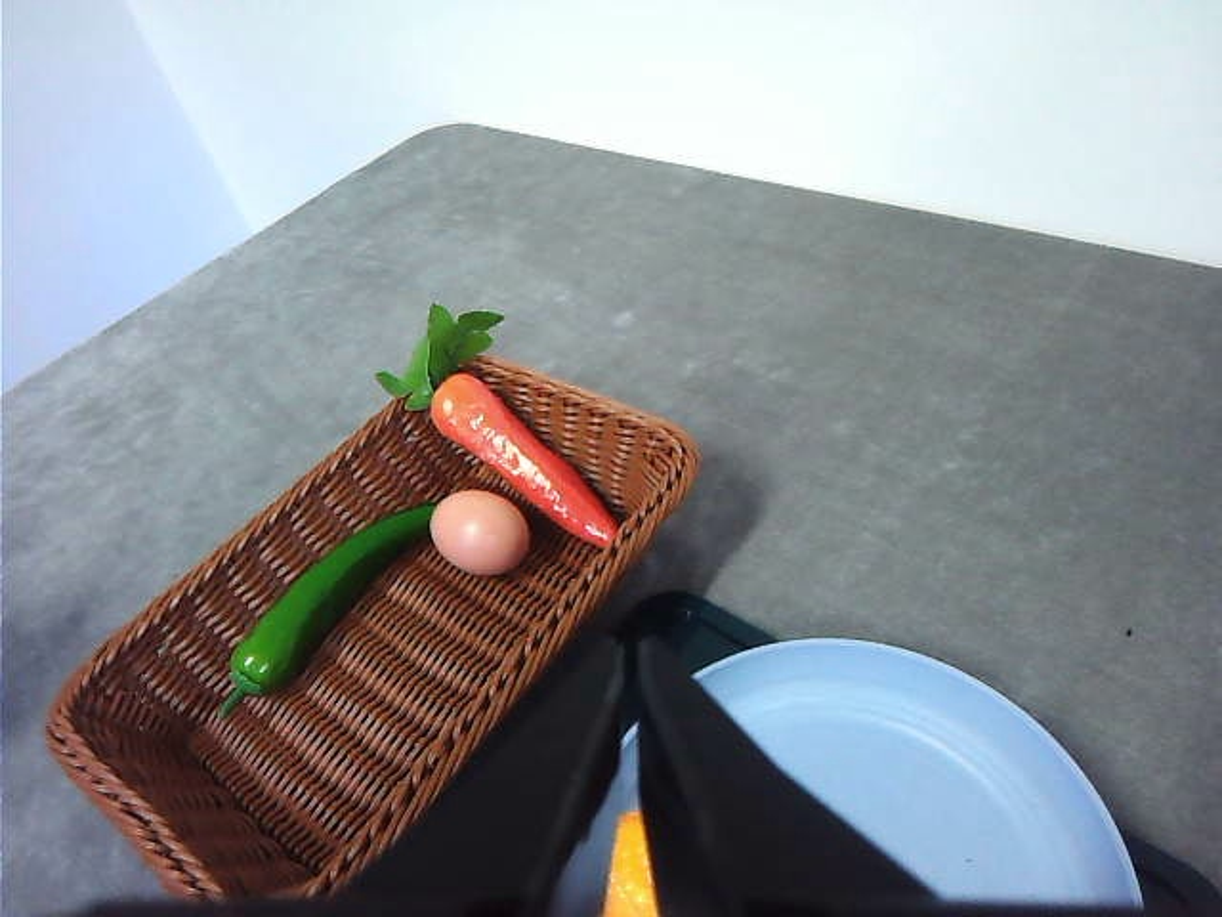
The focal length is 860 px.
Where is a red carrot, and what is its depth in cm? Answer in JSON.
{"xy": [520, 457], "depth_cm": 46.6}
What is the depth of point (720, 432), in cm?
52.6
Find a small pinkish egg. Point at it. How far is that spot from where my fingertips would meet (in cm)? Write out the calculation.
Where the fingertips would meet: at (633, 662), depth ≈ 12.3 cm
Small pinkish egg: at (480, 533), depth ≈ 43.8 cm
Ahead = object depth - fingertip depth = 43.8 - 12.3 = 31.5 cm
Right of the fingertips ≈ -7.5 cm
Down from the fingertips ≈ 1.0 cm
Straight-line distance = sqrt(ahead^2 + right^2 + down^2) = sqrt(31.5^2 + (-7.5)^2 + 1.0^2) = 32.4 cm
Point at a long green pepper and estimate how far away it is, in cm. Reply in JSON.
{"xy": [321, 598], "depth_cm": 44.0}
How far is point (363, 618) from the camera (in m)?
0.459
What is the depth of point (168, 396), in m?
0.673
